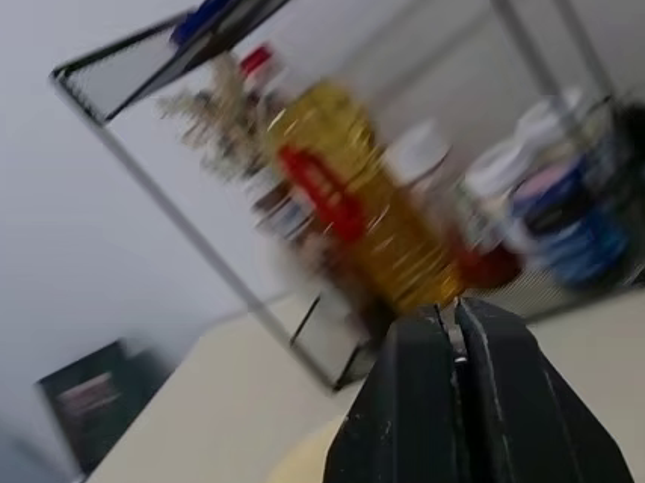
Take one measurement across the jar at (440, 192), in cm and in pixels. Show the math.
True span ≈ 15.0 cm
Edge pixels: (404, 135), (500, 285)
Apparent span = √((500 − 404)² + (285 − 135)²) = 178 px
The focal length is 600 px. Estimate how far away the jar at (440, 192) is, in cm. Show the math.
Depth = focal length × true span ÷ apparent span = 600 × 15.0 ÷ 178 = 50.6 cm
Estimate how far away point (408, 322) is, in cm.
8.3
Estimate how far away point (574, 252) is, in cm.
41.6
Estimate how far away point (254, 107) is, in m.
0.570
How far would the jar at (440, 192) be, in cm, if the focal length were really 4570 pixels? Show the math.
Depth = focal length × true span ÷ apparent span = 4570 × 15.0 ÷ 178 = 385.1 cm
